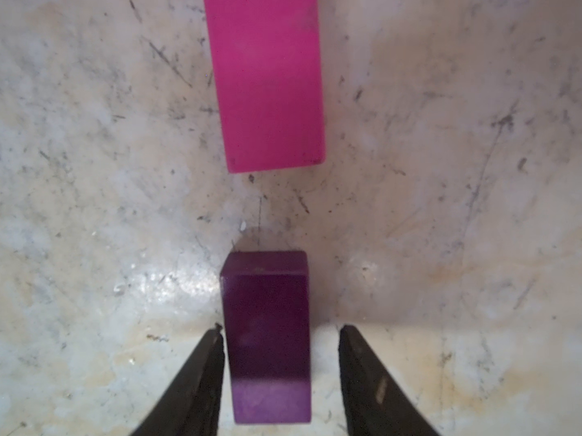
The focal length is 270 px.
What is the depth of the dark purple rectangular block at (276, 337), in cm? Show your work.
Physical span ~ 2.8 cm
Edge pixels: (225, 338), (309, 337)
Apparent span = sqrt((309 - 225)**2 + (338 - 337)**2) = 84 px
Depth = focal length * physical span / apparent span = 270 * 2.8 / 84 = 9.0 cm
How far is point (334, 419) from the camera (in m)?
0.119
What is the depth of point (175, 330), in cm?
11.1
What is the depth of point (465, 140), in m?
0.092
